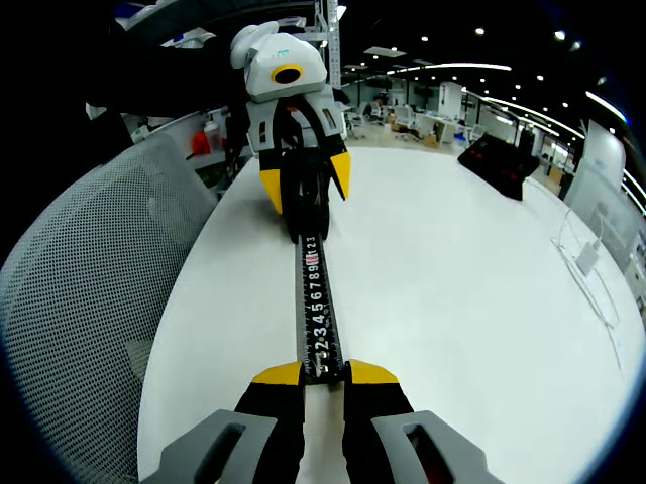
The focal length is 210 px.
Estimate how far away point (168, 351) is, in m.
0.127
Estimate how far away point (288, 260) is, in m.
0.204
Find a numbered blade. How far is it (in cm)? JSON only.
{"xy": [319, 342], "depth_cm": 12.8}
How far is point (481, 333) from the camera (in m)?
0.133
